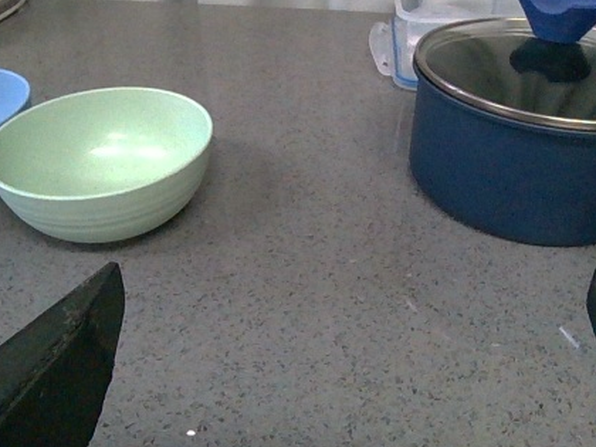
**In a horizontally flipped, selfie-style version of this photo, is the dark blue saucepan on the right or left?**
left

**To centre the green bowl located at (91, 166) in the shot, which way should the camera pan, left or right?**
left

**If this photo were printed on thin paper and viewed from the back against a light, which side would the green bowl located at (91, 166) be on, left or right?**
right

